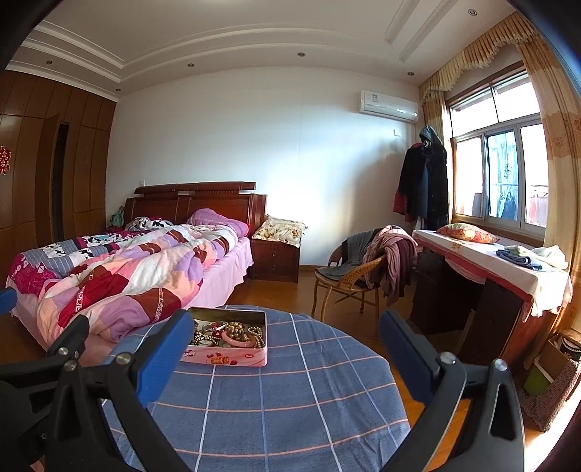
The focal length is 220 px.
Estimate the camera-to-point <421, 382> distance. 0.2 ft.
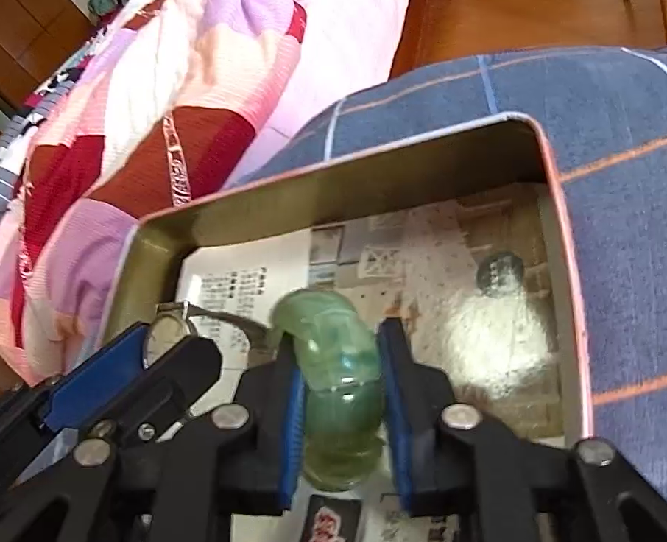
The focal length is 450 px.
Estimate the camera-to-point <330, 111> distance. 0.9 ft.
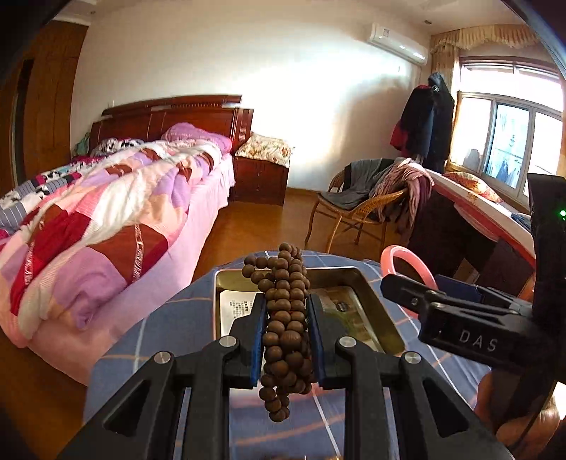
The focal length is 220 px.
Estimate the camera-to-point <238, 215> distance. 6.1 ft.
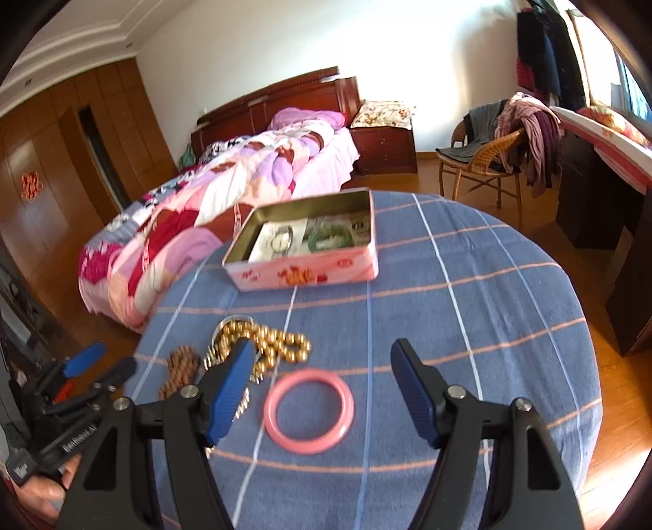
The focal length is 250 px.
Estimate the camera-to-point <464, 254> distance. 0.9 ft.
